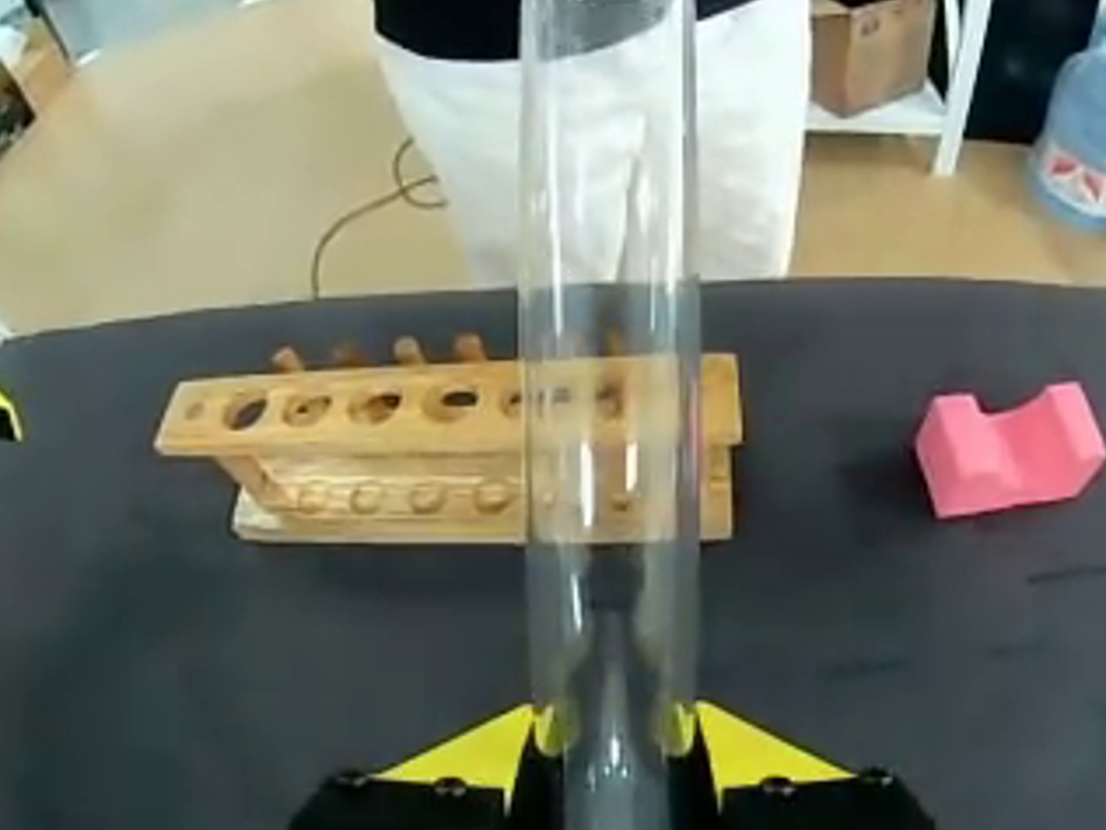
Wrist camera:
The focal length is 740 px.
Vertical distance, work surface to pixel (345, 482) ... 16 millimetres
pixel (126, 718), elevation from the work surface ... 0 millimetres
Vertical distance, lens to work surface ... 294 millimetres
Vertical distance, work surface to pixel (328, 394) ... 83 millimetres
